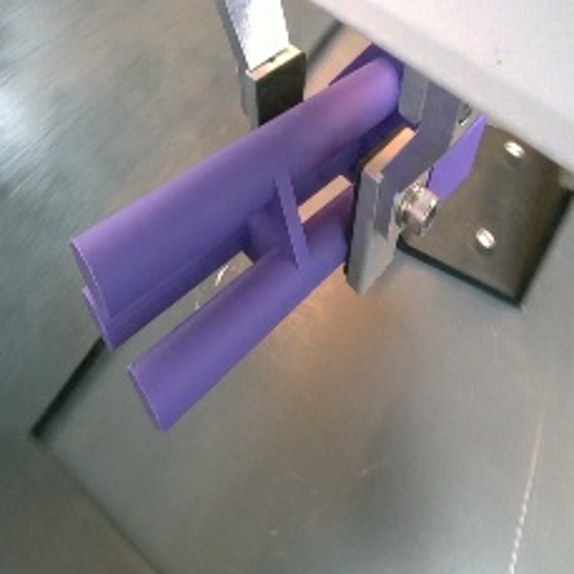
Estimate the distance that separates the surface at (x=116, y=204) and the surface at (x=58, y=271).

2.0 in

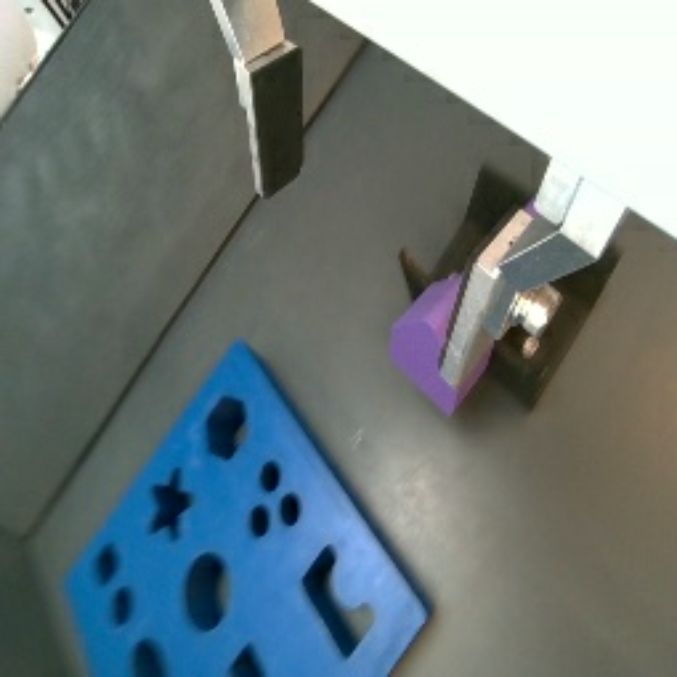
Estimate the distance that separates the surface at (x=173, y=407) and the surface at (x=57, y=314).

5.5 in

